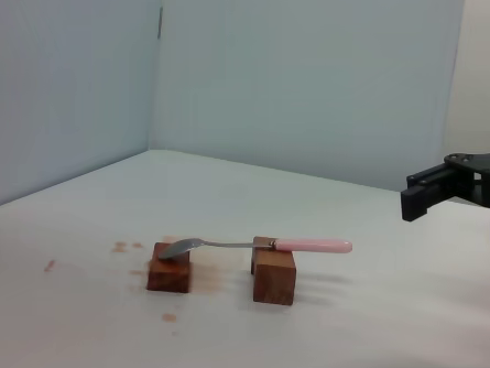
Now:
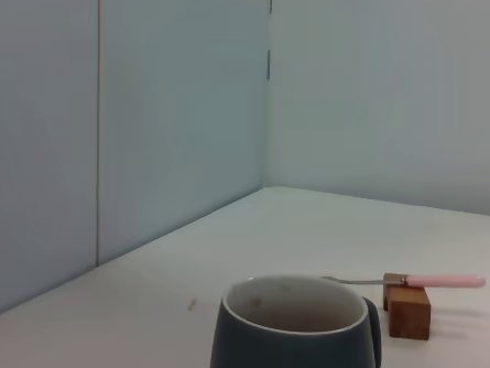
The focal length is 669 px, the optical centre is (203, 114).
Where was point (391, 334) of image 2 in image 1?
[254, 298]
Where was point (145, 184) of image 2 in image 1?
[11, 138]
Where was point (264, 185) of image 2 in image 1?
[148, 148]
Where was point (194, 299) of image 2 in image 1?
[52, 260]
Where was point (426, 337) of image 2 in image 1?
[290, 302]
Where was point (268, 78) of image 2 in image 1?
[157, 37]
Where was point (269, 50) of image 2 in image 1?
[160, 7]
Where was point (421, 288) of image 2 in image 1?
[288, 252]
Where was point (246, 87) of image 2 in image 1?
[132, 44]
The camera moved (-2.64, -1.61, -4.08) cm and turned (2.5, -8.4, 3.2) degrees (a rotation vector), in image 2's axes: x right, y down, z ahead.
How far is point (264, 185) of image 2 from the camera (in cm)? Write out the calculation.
Match in image 1: (148, 148)
Lens distortion: small
Without the rotation = (148, 148) rotated by (-2.5, 8.4, -3.2) degrees = (249, 178)
Shift in x = 249 − 264 = -15 px
Pixels from centre = 249 − 203 = 46 px
Depth = (focal length × move right − pixels from centre × move ahead) ÷ shift = (669 × (-2.64) − 46 × (-4.08)) ÷ (-15) = (-1766.16 − (-187.68)) ÷ (-15) = -1578.48 ÷ (-15) = 105.2 cm
